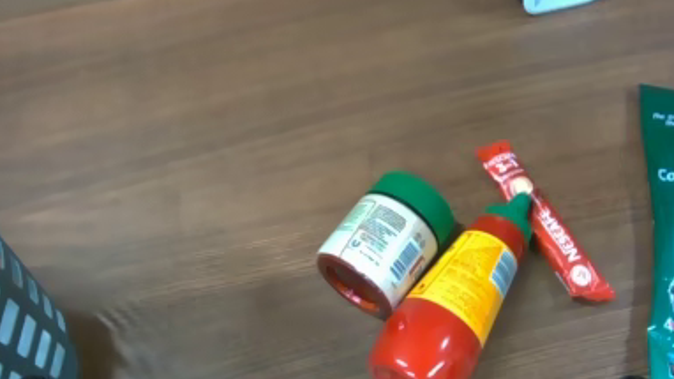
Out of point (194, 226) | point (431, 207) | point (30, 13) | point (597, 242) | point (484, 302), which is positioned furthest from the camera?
point (30, 13)

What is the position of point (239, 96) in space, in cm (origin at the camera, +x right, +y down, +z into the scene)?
(-9.2, -8.8, 54.2)

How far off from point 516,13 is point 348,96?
19.8cm

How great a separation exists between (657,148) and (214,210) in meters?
0.364

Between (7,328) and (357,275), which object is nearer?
(7,328)

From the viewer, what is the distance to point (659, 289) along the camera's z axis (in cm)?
39.4

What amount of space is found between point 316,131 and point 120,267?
0.655 ft

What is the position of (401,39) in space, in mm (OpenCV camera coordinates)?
(64, -148, 568)

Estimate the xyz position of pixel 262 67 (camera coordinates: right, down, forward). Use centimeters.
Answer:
(-7.3, -11.8, 55.9)

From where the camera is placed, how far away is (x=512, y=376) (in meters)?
0.383

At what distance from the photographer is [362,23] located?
23.00 inches

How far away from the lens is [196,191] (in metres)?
0.484

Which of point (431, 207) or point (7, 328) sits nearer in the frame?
point (7, 328)

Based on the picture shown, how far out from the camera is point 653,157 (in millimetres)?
457

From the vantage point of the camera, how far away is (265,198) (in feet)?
1.558

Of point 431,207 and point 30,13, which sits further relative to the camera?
point 30,13

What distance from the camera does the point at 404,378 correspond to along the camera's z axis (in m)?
0.332

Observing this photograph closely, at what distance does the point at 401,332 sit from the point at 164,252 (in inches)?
8.18

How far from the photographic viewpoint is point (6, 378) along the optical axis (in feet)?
0.980

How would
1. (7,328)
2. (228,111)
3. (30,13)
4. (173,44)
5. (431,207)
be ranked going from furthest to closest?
(30,13) > (173,44) > (228,111) > (431,207) > (7,328)

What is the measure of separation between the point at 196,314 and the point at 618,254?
0.319m

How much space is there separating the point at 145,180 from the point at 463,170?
271 mm

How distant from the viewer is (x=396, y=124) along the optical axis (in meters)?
0.510
